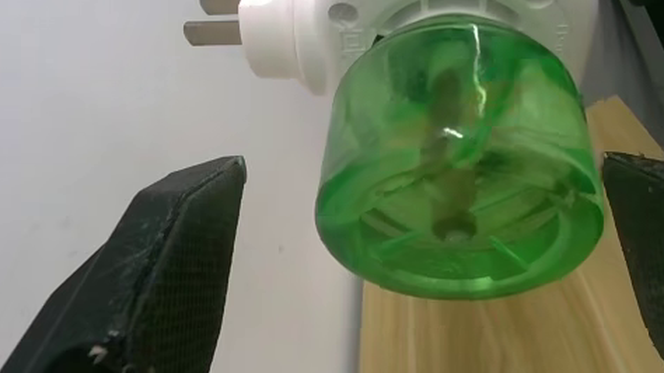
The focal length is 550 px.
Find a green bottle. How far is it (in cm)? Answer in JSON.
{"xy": [458, 192], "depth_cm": 8.7}
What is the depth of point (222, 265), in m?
0.086
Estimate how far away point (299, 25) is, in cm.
10.8
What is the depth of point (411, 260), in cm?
9.7
